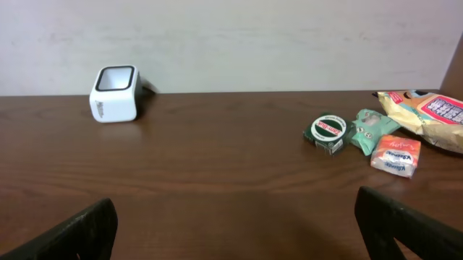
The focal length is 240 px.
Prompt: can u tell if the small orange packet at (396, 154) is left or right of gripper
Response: right

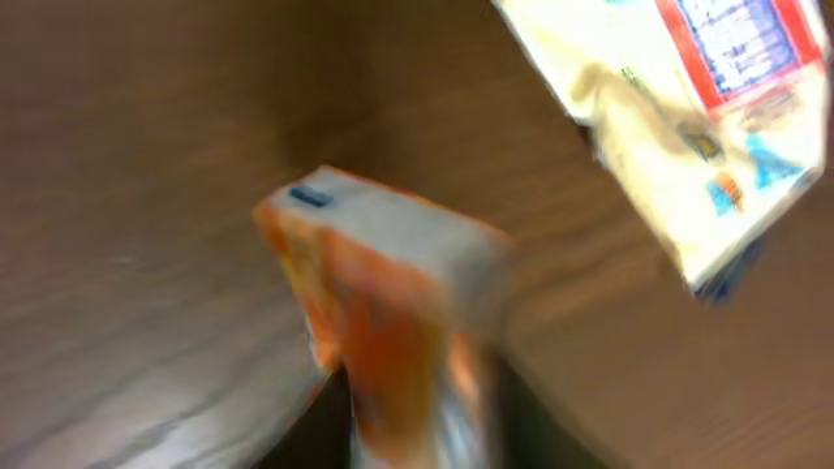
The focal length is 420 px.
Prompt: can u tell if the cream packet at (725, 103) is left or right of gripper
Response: right

